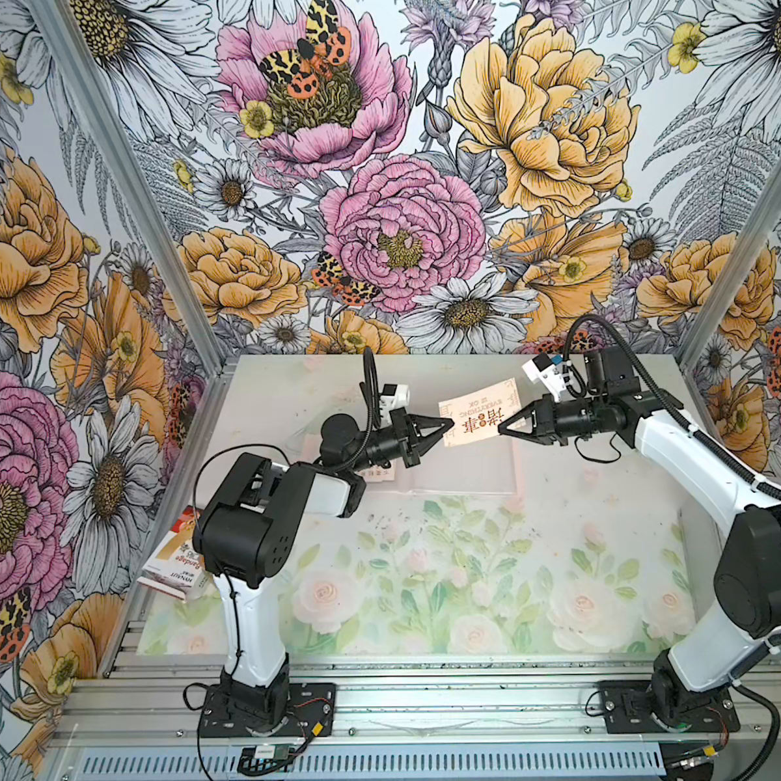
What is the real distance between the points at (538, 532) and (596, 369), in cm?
36.9
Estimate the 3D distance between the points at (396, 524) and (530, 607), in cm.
28.7
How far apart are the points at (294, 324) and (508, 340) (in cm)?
52.9
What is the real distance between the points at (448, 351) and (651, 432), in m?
0.721
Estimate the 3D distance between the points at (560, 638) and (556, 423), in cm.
37.0
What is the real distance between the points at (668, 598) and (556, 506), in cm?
24.5
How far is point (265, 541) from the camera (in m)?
0.525
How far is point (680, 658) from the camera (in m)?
0.647
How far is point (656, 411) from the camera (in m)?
0.626
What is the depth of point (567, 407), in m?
0.755
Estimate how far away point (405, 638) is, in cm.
82.5
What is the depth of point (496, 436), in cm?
82.2
